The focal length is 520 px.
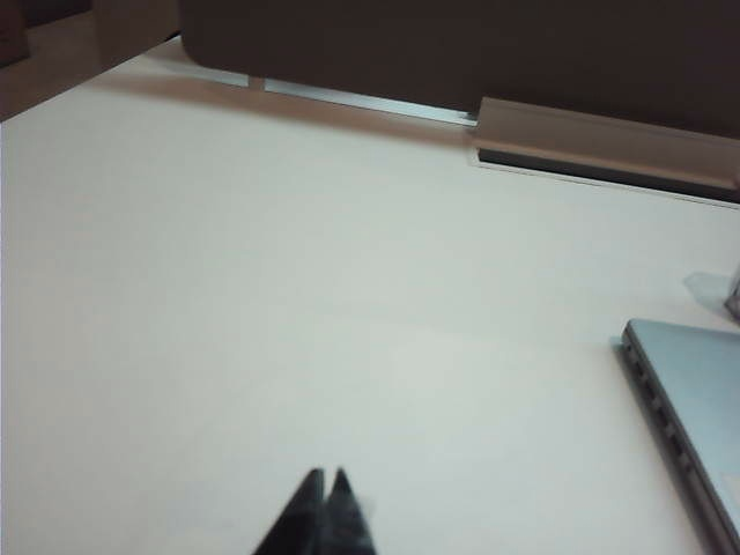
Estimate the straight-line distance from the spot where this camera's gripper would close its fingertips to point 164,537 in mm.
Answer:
172

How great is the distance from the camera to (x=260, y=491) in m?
0.250

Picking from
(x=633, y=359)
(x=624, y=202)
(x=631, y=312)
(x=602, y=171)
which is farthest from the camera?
(x=602, y=171)

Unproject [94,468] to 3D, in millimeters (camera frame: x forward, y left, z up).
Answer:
(249, 135, -90)

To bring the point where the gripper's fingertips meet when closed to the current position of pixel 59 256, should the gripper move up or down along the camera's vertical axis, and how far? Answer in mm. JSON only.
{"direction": "up", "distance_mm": 54}

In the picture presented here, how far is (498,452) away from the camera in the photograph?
0.289 metres

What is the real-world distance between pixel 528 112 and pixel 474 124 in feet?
0.266

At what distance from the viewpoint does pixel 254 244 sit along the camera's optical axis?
0.428m

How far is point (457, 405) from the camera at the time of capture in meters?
0.314

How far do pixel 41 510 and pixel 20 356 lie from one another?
0.346 feet

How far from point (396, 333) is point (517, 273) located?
0.146 metres

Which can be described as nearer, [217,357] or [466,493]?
[466,493]

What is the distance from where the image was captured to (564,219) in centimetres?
55.4

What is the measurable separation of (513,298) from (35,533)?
332 millimetres

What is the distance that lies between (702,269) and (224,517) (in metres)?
0.476

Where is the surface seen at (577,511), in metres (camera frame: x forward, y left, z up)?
(0.266, -0.100, -0.117)

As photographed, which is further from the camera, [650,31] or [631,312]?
[650,31]

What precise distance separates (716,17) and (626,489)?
0.643 m

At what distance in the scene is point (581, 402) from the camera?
0.331 meters

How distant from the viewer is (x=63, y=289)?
35.0 cm

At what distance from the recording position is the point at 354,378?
1.052ft

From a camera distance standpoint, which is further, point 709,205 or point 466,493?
point 709,205

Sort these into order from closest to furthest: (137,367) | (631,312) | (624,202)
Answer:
(137,367) < (631,312) < (624,202)

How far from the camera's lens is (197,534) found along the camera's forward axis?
230 millimetres

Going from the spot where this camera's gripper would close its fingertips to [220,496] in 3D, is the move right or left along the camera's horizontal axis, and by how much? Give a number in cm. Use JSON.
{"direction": "left", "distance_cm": 6.5}

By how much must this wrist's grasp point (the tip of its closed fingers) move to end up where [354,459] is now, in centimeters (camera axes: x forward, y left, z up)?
(17.8, 0.4, -5.6)

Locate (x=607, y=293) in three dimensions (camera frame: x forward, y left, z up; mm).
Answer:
(444, -192, -12)
